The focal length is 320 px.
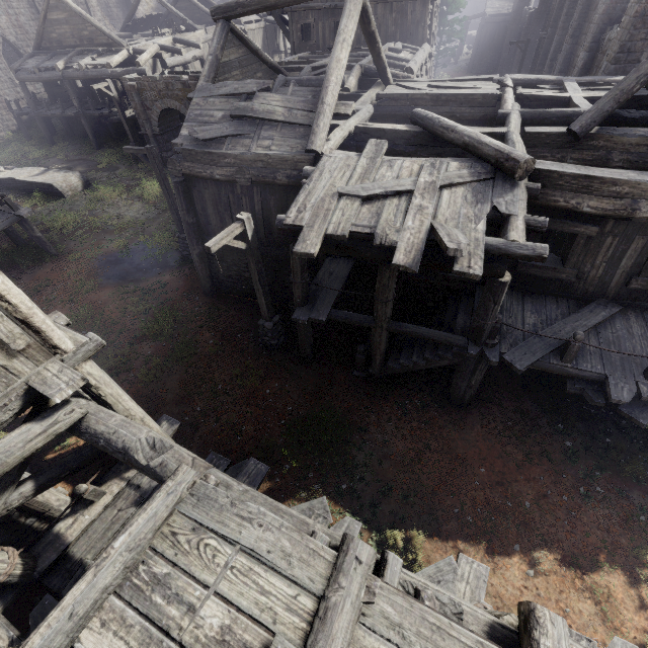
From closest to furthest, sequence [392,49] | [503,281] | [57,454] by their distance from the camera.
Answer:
[503,281], [57,454], [392,49]

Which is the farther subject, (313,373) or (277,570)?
(313,373)

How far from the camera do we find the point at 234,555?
11.4 ft

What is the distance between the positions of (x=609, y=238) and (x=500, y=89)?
27.7 feet

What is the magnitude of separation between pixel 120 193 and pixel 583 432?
25327 mm

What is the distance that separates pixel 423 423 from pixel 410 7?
993 inches

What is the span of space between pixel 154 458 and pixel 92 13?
161ft

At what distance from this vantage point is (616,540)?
684 cm

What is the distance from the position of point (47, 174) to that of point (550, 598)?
101ft

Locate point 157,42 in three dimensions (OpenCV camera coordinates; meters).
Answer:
(-12.43, -21.04, 24.17)

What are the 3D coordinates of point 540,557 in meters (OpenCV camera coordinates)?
(4.52, 4.88, 6.78)

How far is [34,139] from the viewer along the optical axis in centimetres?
2784

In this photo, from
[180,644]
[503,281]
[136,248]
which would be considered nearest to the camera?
[180,644]

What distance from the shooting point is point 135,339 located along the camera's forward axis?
1183 centimetres

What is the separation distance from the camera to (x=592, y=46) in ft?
51.4

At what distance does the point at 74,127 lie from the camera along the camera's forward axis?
90.5ft

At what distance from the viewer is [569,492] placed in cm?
754

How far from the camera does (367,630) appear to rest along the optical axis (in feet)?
9.94

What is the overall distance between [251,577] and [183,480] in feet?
4.51

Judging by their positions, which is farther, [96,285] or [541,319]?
[96,285]

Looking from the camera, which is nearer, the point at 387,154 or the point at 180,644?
the point at 180,644

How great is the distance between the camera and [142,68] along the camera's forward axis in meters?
21.0

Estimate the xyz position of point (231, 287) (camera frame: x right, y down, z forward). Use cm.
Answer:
(-373, -149, 1303)
